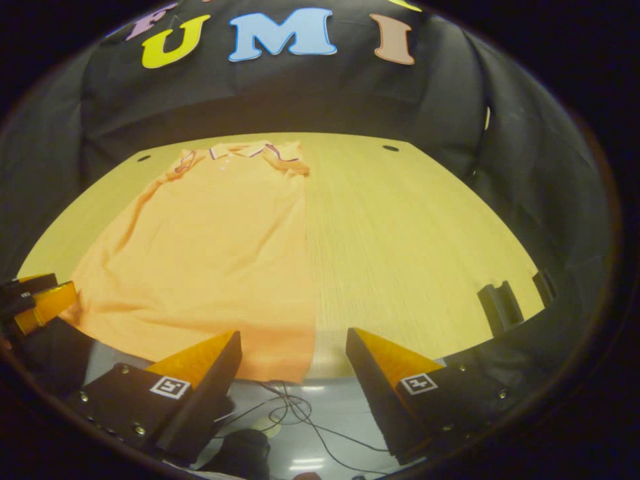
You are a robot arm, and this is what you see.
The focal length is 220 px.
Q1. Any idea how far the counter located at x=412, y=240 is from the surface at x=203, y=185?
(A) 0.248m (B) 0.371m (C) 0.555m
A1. B

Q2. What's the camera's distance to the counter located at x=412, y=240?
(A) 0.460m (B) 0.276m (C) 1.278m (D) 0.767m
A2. B

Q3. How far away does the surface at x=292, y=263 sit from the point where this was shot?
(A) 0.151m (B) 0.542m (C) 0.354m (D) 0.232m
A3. D

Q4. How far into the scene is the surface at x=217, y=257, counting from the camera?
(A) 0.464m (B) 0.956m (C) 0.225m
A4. C

